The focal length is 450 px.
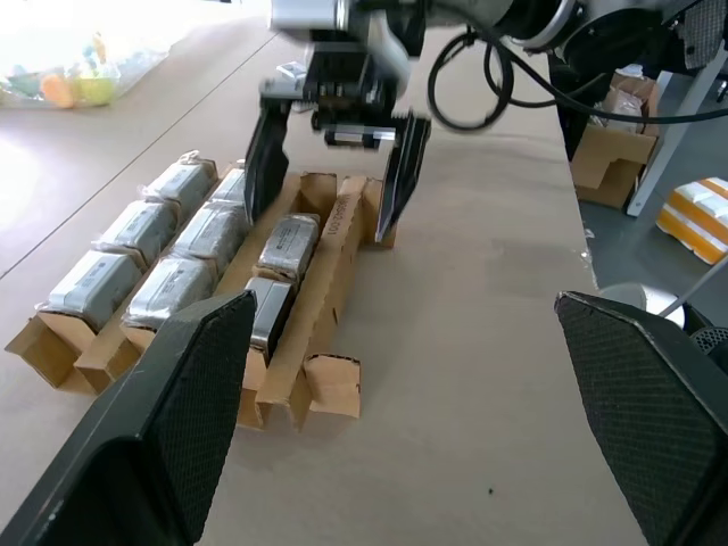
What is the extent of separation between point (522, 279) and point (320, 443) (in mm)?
165

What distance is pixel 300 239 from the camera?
0.811ft

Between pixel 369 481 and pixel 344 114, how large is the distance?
0.195 m

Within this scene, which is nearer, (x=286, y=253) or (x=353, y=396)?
(x=353, y=396)

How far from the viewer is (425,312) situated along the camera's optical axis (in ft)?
0.885

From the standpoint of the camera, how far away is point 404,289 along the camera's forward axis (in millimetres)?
283

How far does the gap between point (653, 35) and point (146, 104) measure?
460 millimetres

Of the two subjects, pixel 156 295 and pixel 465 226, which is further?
pixel 465 226

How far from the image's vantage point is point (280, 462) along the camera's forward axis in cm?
20.3

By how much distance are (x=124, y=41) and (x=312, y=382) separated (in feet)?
1.563

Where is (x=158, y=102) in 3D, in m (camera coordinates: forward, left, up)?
(0.473, 0.220, 0.185)

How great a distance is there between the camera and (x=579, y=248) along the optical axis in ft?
1.028

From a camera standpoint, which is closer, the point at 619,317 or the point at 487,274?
the point at 619,317

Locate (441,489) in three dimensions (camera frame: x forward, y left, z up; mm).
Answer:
(193, -33, -93)

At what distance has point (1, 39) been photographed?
17.58 inches

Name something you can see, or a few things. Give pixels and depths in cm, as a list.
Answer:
- cardboard divider tray (331, 245): 25.9 cm
- seated cameras (287, 245): 24.4 cm

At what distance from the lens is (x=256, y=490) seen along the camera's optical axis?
19.4cm

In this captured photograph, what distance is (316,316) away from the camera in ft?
0.728
